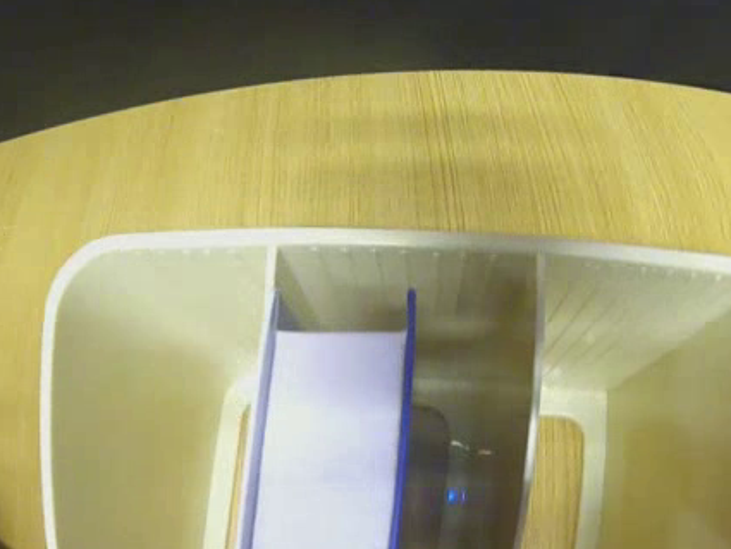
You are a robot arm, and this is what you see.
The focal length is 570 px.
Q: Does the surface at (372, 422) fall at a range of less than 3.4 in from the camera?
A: no
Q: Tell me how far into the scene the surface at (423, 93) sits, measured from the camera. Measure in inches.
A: Maybe 16.2 in.
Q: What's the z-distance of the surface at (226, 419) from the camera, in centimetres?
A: Looks like 30.6 cm.
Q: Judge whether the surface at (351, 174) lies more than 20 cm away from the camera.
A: yes
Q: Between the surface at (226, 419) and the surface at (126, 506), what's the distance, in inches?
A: About 4.2 in apart.
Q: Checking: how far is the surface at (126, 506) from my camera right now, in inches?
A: Around 8.0 in.
